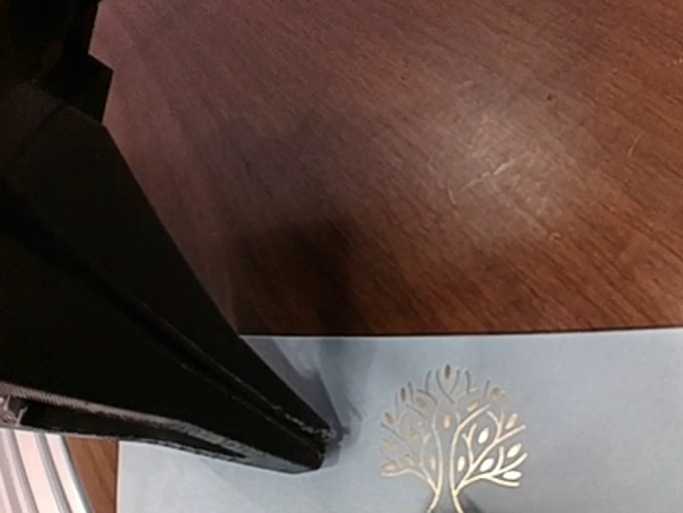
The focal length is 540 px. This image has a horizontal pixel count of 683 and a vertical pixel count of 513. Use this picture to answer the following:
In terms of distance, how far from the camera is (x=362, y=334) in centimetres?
11.6

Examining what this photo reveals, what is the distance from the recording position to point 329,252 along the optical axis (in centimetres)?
12.6

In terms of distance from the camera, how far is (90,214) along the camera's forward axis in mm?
77

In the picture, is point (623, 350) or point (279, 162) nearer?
point (623, 350)

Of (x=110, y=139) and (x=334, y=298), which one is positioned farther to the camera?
(x=334, y=298)

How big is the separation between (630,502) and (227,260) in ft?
0.378

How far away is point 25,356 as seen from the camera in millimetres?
66

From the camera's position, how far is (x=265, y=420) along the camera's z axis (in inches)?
3.73

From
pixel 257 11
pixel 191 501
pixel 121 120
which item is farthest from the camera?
pixel 121 120

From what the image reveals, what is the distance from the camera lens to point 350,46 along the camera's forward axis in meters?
0.140

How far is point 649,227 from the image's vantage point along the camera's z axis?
0.086m

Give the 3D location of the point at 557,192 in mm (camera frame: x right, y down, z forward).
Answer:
(42, -13, 98)

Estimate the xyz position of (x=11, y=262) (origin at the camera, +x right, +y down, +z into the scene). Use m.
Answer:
(-0.047, 0.000, 0.067)

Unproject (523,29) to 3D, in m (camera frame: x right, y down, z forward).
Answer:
(0.041, -0.053, 0.111)

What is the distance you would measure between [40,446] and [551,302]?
8.17 inches

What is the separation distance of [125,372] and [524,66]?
100 millimetres

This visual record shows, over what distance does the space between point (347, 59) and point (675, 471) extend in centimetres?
12.5

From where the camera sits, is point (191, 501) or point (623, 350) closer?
point (623, 350)

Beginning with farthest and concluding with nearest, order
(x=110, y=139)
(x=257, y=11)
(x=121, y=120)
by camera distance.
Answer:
(x=121, y=120) > (x=257, y=11) > (x=110, y=139)

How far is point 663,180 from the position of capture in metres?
0.086

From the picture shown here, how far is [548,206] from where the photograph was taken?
0.322 ft

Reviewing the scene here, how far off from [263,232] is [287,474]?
6.2cm

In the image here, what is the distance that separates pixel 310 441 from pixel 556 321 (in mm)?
53
